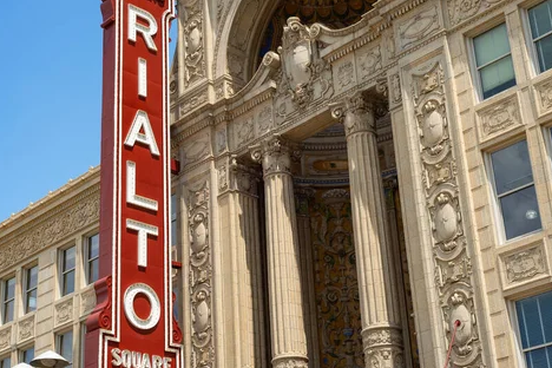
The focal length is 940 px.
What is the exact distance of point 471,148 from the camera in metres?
22.4

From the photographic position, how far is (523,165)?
2164 cm

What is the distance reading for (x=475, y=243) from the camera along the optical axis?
21496 millimetres

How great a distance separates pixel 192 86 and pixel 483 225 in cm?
1265

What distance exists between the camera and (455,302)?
21.4 meters

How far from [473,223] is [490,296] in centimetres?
176

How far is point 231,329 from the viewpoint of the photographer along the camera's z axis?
89.0 ft

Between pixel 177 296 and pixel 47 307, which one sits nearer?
pixel 177 296

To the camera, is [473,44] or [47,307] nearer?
[473,44]

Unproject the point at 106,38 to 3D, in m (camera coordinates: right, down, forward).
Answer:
(-5.35, -4.60, 29.67)

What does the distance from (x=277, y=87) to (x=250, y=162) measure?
2511 mm

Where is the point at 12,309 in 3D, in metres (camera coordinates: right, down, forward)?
(-10.54, 5.02, 37.50)

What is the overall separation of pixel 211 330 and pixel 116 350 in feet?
12.5

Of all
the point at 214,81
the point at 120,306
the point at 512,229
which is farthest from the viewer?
the point at 214,81

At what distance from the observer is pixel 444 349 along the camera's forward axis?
21.3 metres

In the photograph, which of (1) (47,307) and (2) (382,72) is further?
(1) (47,307)

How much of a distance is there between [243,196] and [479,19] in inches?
368

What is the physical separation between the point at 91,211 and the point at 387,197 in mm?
10952

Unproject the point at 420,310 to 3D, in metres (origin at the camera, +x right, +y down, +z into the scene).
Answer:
(3.38, 2.97, 22.16)

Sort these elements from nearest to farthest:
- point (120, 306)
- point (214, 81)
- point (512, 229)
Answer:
point (512, 229), point (120, 306), point (214, 81)

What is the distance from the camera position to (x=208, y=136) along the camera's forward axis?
1180 inches

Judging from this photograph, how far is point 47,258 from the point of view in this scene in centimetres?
3628

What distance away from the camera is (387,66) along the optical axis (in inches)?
993
